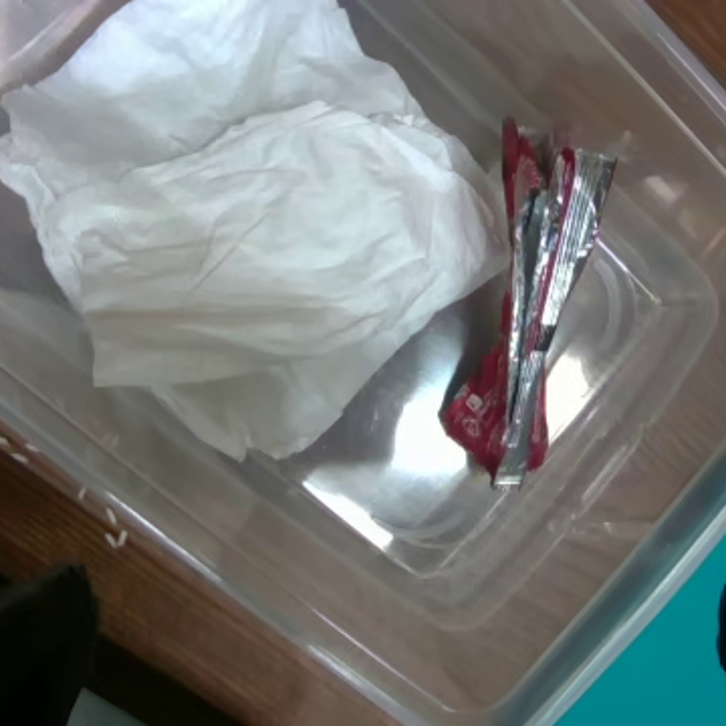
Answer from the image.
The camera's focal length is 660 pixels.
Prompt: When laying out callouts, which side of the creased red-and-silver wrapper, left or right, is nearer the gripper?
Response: left

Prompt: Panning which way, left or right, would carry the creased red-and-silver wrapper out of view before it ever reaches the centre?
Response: left

